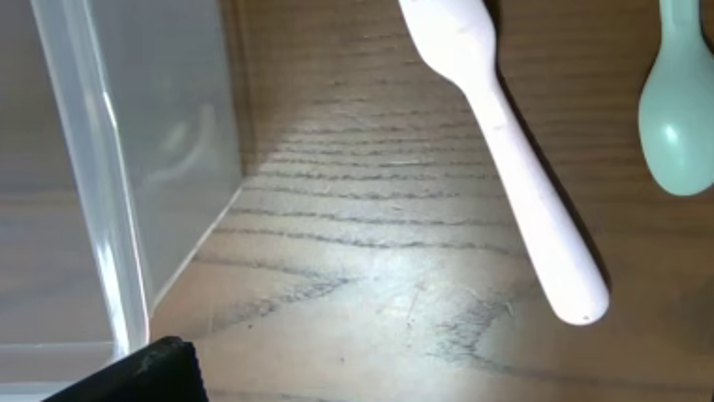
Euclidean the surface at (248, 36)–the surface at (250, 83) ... 1.6cm
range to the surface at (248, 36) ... 21.5cm
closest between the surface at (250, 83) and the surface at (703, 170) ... the surface at (703, 170)
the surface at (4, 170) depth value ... 25.1cm
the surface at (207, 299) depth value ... 26.0cm
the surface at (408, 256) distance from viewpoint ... 23.5cm
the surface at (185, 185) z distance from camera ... 23.2cm
